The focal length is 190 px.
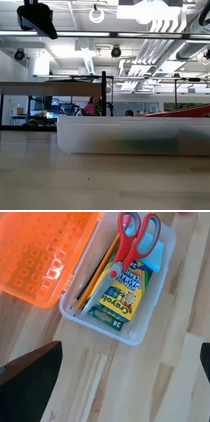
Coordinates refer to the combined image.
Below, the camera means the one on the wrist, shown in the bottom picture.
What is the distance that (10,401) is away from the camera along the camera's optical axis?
0.213 ft

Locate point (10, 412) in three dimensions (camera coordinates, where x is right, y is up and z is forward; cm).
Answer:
(-3.2, -3.2, 6.5)

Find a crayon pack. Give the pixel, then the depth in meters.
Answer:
[120,299], 0.286 meters

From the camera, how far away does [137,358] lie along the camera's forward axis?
0.32 metres

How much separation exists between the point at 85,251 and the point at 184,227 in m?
0.23

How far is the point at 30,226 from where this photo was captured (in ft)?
0.97

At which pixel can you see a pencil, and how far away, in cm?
(94, 276), 30.0 cm

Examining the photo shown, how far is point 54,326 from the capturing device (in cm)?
28.7

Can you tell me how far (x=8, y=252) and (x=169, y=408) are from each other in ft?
1.17

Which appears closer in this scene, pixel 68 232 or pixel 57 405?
pixel 57 405

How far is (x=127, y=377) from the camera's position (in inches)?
12.04

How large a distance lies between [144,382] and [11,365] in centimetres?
27.4

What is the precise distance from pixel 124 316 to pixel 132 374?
0.10 meters

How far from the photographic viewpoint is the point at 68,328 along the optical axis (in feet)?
0.96

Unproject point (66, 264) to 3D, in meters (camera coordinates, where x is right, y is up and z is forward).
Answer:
(-0.059, 0.082, 0.302)

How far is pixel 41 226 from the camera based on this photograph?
0.989 ft

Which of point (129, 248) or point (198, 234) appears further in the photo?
point (198, 234)

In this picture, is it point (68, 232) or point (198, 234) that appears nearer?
point (68, 232)

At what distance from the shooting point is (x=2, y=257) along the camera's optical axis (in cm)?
28.0
